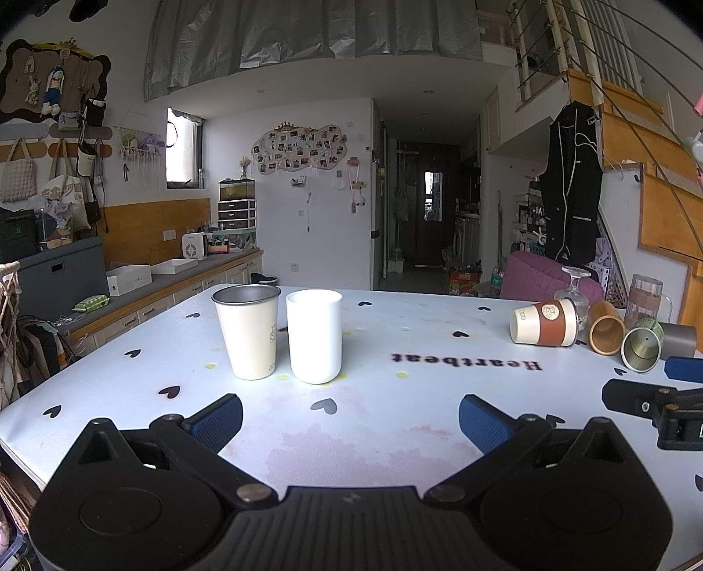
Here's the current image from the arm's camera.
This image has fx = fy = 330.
After rotating the image 360 degrees, does the orange cup at (606,327) appear to the left of the white cup at (314,334)?
(1) yes
(2) no
2
If the orange cup at (606,327) were shoved sideways into the cream metal cup at (249,330), which side of the orange cup at (606,327) would take the hit, right or left, as the camera sees it?
(1) right
(2) left
2
